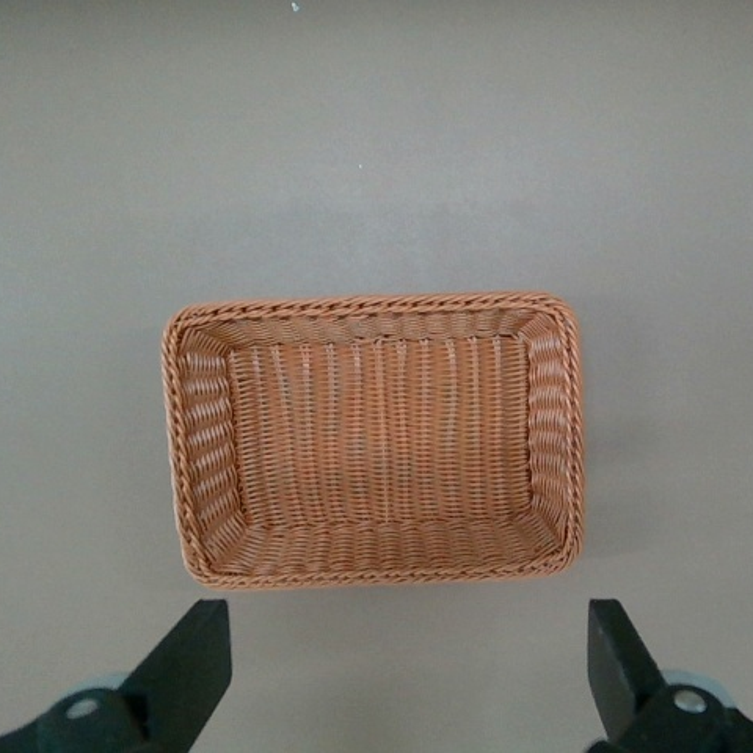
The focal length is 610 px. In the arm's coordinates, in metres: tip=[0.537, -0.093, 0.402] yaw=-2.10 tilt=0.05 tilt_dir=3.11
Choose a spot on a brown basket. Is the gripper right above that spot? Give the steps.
Brown basket: pixel (375, 438)
Going straight down, the gripper lands at: (427, 394)
Offset right in the image ≈ -0.049 m
Offset up in the image ≈ -0.040 m
Image right, in the arm's axes = (cos(yaw), sin(yaw)) = (cos(-2.10), sin(-2.10)) = (-0.505, -0.863)
Image up, in the arm's axes = (-sin(yaw), cos(yaw)) = (0.863, -0.505)
Move = offset right · image right + offset up · image up = -0.049 · (-0.505, -0.863) + (-0.040) · (0.863, -0.505) = (-0.010, 0.062) m
Target = tip + move = (0.537, -0.093) + (-0.010, 0.062) = (0.527, -0.031) m
Length of the move = √((-0.010)² + 0.062²) = 0.063 m
Lined up (within 0.02 m)? 0.063 ≥ 0.02, so no
